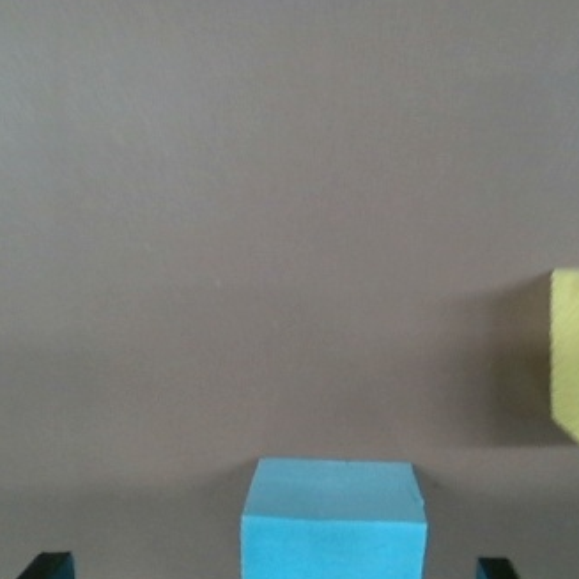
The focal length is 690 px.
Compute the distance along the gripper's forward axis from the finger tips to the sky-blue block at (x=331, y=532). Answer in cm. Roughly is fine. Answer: 6cm
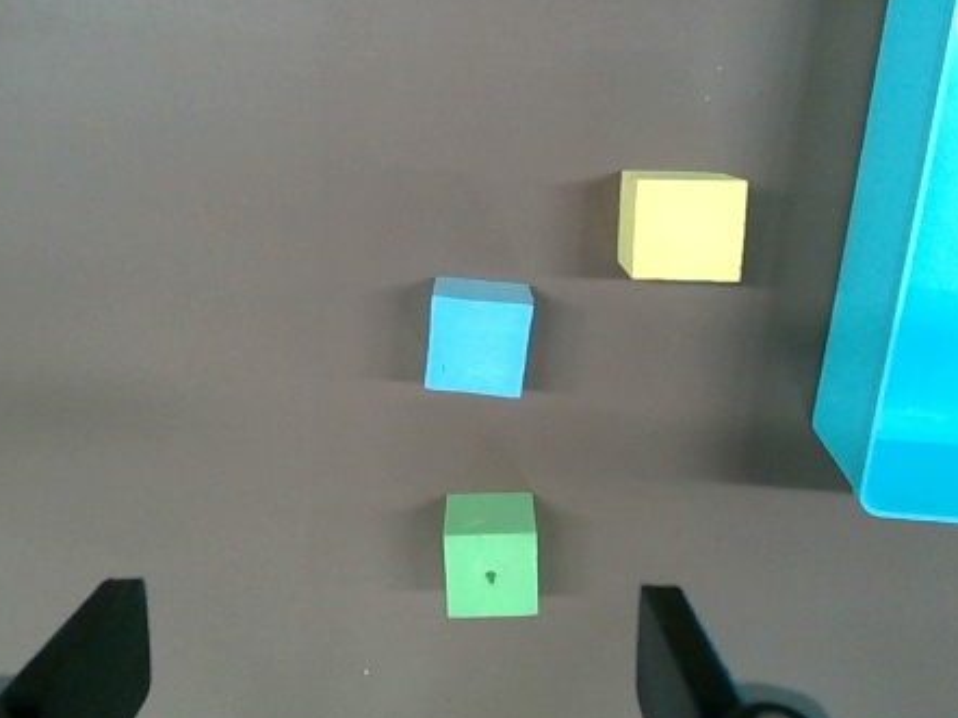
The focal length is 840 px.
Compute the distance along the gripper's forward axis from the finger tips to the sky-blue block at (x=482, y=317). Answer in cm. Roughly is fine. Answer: 35cm
